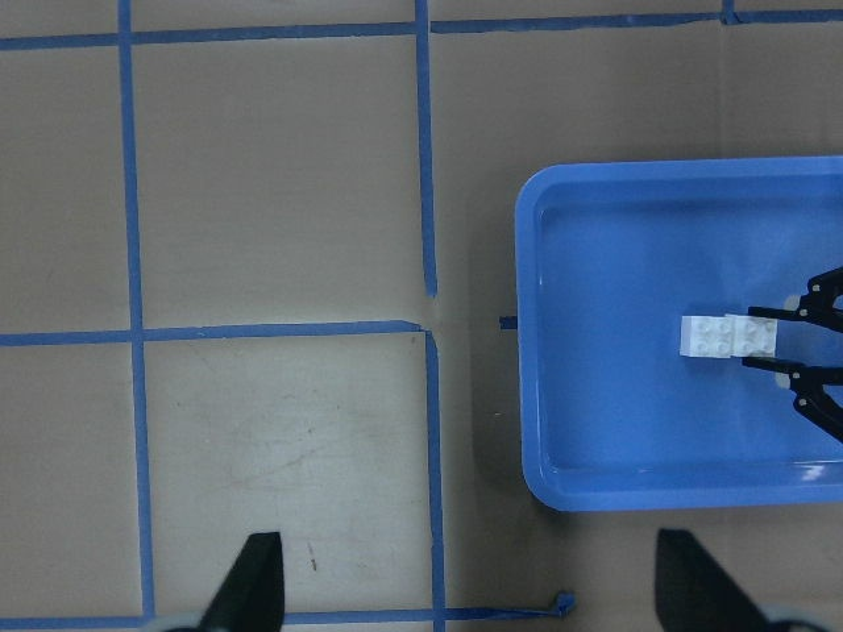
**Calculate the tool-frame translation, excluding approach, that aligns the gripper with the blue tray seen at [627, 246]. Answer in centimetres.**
14.9 centimetres to the right, then 7.7 centimetres up.

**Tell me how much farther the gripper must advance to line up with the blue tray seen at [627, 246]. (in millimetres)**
346 millimetres.

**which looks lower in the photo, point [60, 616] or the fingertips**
Point [60, 616].

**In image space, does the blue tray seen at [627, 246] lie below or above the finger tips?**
Above.

